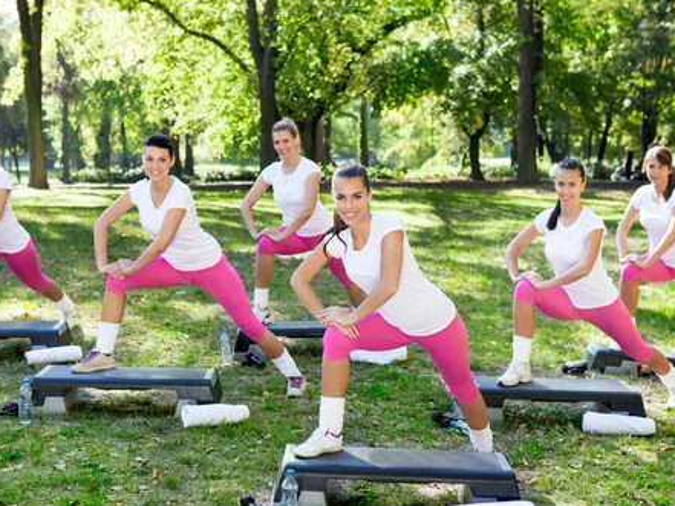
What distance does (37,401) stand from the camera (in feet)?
23.5

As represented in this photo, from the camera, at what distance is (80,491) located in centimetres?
563

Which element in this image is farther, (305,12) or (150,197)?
(305,12)

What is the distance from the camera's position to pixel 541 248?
1796 centimetres

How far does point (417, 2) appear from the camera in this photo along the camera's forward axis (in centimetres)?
3334

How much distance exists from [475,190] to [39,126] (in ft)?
48.5

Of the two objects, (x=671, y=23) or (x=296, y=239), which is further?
(x=671, y=23)

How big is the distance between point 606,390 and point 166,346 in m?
4.66

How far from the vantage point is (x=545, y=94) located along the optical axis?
3378 centimetres

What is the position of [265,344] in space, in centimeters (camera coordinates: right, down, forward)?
(-60, 76, 759)

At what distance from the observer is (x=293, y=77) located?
30.5 metres

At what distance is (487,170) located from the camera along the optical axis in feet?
157

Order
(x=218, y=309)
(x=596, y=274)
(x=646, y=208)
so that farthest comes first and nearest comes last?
(x=218, y=309)
(x=646, y=208)
(x=596, y=274)

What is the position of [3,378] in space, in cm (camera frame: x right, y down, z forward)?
(-302, 113, 828)

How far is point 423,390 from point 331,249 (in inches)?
113

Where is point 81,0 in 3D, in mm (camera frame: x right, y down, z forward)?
(-8869, -8767, 31629)

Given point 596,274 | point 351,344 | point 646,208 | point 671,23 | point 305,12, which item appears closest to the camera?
point 351,344

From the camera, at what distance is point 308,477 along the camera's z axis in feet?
17.5

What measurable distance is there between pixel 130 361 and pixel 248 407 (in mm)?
2049

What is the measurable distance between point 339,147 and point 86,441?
197 feet

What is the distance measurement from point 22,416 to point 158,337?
3.10m

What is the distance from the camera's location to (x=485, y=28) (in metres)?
35.4

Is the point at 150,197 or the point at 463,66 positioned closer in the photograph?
the point at 150,197
